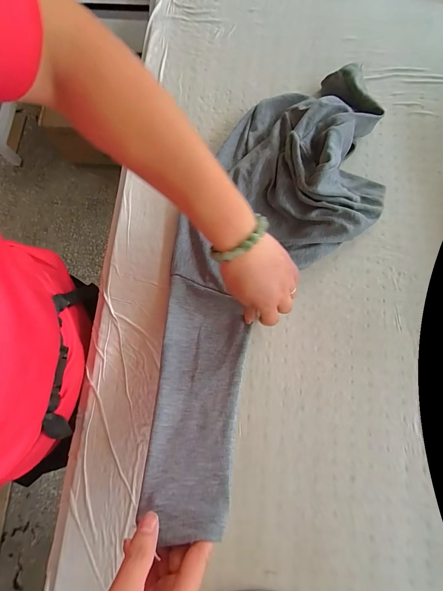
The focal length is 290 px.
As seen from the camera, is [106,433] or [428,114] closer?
[106,433]

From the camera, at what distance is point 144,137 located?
25.3 centimetres

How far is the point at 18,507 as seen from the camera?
3.879ft

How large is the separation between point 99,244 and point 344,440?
134.8 centimetres

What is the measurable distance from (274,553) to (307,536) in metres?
0.050

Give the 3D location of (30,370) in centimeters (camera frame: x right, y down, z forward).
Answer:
(-18.9, 7.4, 28.6)

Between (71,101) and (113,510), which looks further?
(113,510)

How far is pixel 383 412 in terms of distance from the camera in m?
0.423

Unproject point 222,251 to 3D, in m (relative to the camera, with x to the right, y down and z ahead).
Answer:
(0.002, -0.050, 0.327)

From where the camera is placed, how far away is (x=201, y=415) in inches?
13.86

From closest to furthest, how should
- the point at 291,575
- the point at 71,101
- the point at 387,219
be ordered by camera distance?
the point at 71,101 < the point at 291,575 < the point at 387,219

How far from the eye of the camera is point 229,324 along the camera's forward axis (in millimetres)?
419

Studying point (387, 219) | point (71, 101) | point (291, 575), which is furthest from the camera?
point (387, 219)

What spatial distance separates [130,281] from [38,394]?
0.214 meters

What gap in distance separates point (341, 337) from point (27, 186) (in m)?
1.724

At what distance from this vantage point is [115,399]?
427mm

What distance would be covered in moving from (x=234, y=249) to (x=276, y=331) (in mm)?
179

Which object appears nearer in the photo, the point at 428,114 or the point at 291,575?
the point at 291,575

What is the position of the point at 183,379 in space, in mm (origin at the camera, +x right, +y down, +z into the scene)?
(-50, 111, 382)

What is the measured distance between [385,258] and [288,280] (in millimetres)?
207

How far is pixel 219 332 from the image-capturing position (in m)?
0.416

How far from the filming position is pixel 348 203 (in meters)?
0.436

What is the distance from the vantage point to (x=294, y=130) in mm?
441
